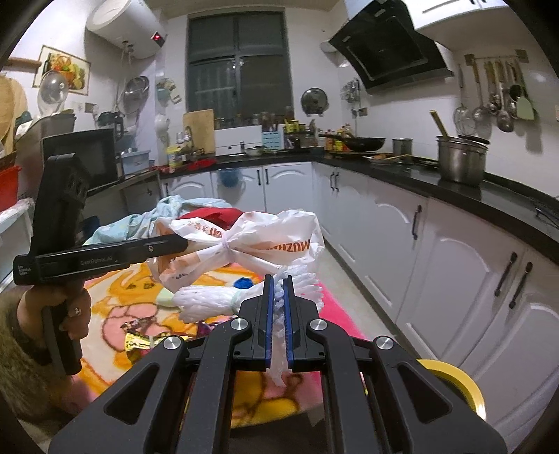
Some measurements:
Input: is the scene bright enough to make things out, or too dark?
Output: It's brightly lit and easy to make out.
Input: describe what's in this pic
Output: A kitchen with white cabinets, dark countertops and hanging utensils, with crumpled pale material above a colourful cloth-covered surface and a hand holding a black device on the left.
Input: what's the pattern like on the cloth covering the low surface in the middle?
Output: Bright multicoloured print
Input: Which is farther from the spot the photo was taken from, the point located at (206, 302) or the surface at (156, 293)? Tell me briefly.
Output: the surface at (156, 293)
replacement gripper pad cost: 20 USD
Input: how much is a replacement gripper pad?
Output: A replacement gripper pad costs 20 USD.
